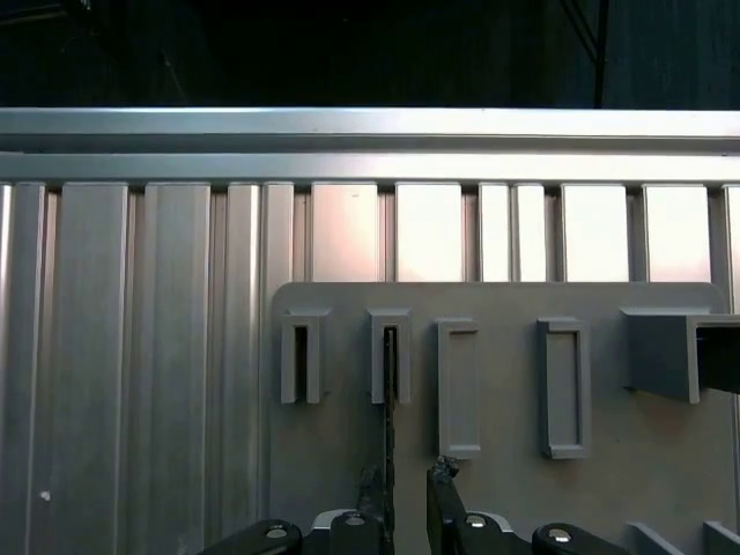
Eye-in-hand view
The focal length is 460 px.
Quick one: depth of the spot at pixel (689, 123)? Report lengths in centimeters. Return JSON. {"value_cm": 21.9}
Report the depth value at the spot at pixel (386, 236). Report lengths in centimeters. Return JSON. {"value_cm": 21.6}
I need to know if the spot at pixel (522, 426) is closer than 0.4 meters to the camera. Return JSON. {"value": true}
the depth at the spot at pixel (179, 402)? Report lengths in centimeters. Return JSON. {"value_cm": 20.8}
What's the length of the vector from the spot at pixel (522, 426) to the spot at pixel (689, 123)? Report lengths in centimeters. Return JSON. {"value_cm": 16.6}
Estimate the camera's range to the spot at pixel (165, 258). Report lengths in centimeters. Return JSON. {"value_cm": 21.2}
